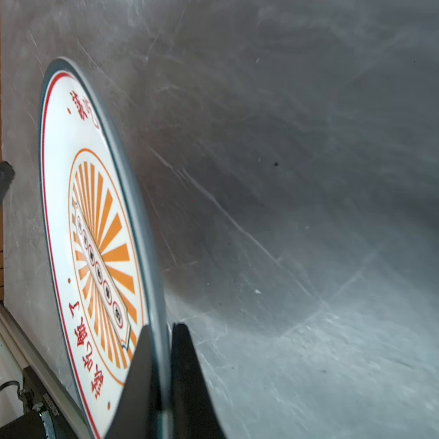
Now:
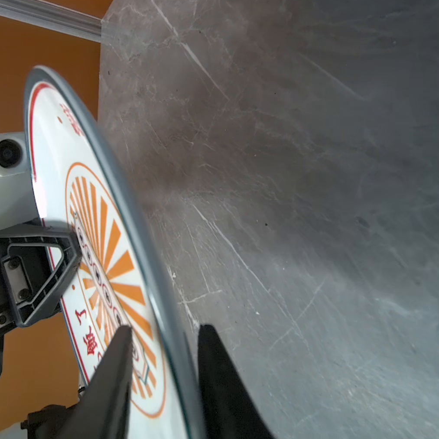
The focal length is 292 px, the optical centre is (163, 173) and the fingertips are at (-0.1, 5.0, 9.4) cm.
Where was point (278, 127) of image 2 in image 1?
[302, 8]
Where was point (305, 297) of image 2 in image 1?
[346, 267]
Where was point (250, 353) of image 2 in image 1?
[244, 345]
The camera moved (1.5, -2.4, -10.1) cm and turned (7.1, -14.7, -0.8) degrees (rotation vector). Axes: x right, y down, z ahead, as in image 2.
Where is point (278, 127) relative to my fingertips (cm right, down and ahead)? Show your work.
In image 1: (302, 8)
Lens distortion: small
Corrected for the turn = (302, 8) rotated by (-7.1, 14.7, 0.8) degrees = (398, 32)
Shift in x = 398 − 278 = 120 px
Pixels from centre = 398 − 163 = 235 px
Depth = (focal length × move right − pixels from centre × move ahead) / shift = (292 × 1.5 − 235 × (-10.1)) / 120 = (438 − (-2373.5)) / 120 = 2811.5 / 120 = 23.4 cm
Right of the camera ≈ 9.2 cm
Down from the camera ≈ -3.4 cm
Offset = (right, down, depth) − fingertips = (9.2, -3.4, 23.4) − (-0.1, 5.0, 9.4) = (9.3, -8.4, 14.0) cm
Between the fingers? no
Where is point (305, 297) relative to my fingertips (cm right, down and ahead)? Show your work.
In image 1: (346, 267)
Lens distortion: small
Corrected for the turn = (346, 267) rotated by (-7.1, 14.7, 0.8) degrees = (488, 343)
Shift in x = 488 − 305 = 183 px
Pixels from centre = 488 − 163 = 325 px
Depth = (focal length × move right − pixels from centre × move ahead) / shift = (292 × 1.5 − 325 × (-10.1)) / 183 = (438 − (-3282.5)) / 183 = 3720.5 / 183 = 20.3 cm
Right of the camera ≈ 9.9 cm
Down from the camera ≈ 8.1 cm
Offset = (right, down, depth) − fingertips = (9.9, 8.1, 20.3) − (-0.1, 5.0, 9.4) = (10.0, 3.1, 10.9) cm
Between the fingers? no
